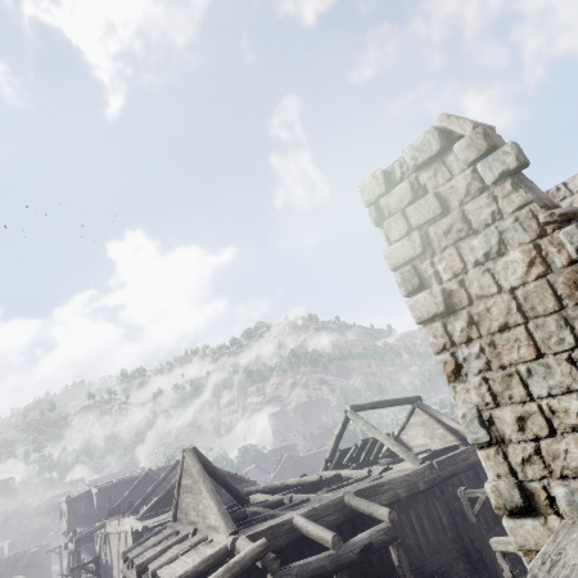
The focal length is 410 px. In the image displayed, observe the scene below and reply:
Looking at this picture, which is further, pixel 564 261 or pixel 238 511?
pixel 238 511

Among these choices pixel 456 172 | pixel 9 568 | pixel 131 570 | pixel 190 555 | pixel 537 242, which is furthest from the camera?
pixel 9 568

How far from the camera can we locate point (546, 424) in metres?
5.05

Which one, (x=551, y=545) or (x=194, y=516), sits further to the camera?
(x=194, y=516)

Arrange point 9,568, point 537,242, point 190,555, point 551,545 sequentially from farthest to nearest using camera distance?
point 9,568, point 190,555, point 537,242, point 551,545

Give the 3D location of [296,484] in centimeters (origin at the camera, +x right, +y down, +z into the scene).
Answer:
(28, 1036, 2338)

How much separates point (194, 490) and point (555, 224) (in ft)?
58.2

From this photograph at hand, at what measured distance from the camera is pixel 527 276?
5088mm

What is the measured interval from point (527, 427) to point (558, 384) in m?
0.65

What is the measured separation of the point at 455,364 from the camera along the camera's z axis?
19.0 feet

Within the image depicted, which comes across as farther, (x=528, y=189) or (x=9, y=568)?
(x=9, y=568)

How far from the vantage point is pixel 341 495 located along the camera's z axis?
55.6 feet

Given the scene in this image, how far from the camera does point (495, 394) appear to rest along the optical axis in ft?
17.8

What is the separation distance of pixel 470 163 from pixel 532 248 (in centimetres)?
133

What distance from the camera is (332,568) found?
13283mm

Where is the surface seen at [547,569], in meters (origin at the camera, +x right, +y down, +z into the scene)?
(2.30, 2.47, 4.09)

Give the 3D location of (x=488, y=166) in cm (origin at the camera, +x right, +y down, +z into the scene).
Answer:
(254, -160, 528)

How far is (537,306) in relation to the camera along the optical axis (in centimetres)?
503

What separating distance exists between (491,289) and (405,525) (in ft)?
50.3

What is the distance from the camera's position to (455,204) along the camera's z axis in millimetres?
5668

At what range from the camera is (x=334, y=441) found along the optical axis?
82.2ft

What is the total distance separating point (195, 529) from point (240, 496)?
371 cm

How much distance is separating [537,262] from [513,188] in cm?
95
